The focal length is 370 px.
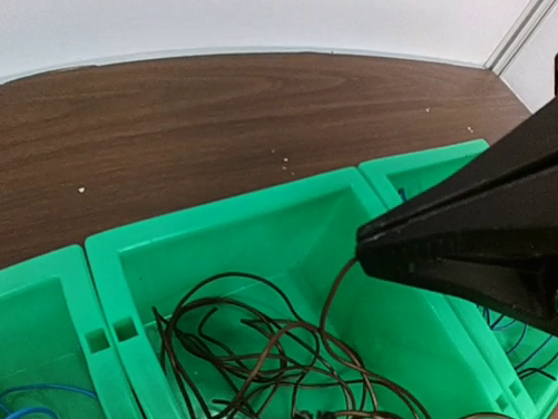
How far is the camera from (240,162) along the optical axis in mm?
261

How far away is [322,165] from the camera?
0.28m

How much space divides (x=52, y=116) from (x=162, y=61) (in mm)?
109

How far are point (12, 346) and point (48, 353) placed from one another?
2.6 cm

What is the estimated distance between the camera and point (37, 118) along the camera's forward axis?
0.24 meters

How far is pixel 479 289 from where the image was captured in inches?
3.89

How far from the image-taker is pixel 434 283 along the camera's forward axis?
0.10 metres

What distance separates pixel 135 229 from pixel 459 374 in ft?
0.44

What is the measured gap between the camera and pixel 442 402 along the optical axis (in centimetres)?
13.6

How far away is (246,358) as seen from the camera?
176 millimetres

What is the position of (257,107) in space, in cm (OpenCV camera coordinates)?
(-1.8, -8.4, 30.1)

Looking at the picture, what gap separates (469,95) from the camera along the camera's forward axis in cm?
44.0

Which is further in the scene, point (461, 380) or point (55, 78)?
point (55, 78)

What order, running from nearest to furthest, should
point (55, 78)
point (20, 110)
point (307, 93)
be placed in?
point (20, 110) < point (55, 78) < point (307, 93)

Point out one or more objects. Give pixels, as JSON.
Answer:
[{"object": "dark cables", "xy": [267, 368]}]

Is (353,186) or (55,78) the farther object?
(55,78)

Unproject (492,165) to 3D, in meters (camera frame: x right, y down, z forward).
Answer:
(0.055, -0.012, 0.086)

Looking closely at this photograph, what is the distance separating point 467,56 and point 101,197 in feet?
1.93
